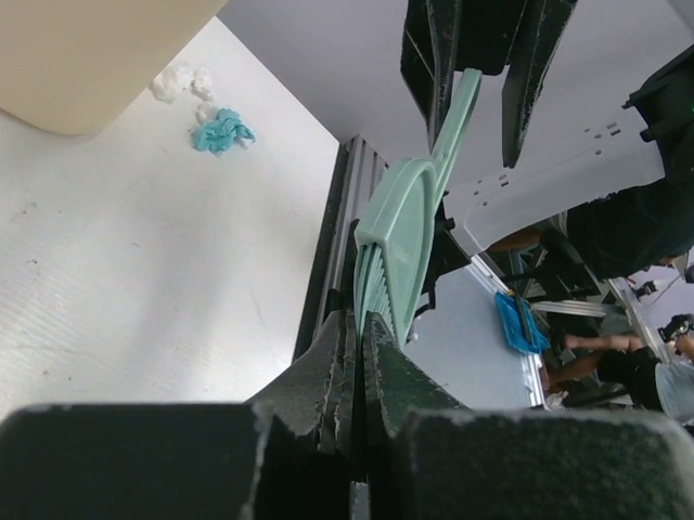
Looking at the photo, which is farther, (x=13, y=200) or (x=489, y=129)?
(x=489, y=129)

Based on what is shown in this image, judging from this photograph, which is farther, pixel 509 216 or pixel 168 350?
pixel 509 216

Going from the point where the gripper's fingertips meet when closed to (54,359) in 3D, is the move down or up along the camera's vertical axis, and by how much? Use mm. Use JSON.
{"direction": "down", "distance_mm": 39}

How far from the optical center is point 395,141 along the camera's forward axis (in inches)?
30.73

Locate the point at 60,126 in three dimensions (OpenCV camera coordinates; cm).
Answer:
(-20.7, -9.6, 34.6)

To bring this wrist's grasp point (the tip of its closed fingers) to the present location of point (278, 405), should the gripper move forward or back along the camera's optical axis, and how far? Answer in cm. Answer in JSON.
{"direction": "back", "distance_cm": 7.4}

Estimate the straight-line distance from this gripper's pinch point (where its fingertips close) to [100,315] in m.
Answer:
0.241

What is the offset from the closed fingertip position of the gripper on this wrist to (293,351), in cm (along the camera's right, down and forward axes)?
(-5.4, 6.6, 29.4)

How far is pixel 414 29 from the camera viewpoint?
0.259 m

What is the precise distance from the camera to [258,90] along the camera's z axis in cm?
60.6

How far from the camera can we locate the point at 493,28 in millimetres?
257

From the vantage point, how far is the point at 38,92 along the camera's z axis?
1.044 feet

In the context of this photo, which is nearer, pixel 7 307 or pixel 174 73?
pixel 7 307

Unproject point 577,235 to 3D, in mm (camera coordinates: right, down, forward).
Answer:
(937, -99, 1873)

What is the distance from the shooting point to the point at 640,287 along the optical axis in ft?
12.013

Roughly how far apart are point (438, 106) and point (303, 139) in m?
0.435

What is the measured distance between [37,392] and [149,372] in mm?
69

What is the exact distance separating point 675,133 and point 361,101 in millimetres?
459

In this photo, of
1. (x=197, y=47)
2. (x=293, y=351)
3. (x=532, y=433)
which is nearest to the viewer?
(x=532, y=433)

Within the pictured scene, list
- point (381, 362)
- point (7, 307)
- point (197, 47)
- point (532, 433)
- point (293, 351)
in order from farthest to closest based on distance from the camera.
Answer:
point (197, 47), point (293, 351), point (7, 307), point (381, 362), point (532, 433)

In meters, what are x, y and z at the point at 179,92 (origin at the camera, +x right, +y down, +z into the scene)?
(-0.170, -0.171, 0.487)

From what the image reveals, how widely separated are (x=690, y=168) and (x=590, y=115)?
1.200ft

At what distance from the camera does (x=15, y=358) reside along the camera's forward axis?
10.71 inches

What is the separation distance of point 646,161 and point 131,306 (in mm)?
433

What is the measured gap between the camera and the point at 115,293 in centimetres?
33.6

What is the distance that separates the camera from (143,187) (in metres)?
0.396

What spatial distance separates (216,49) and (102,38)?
1.017 feet
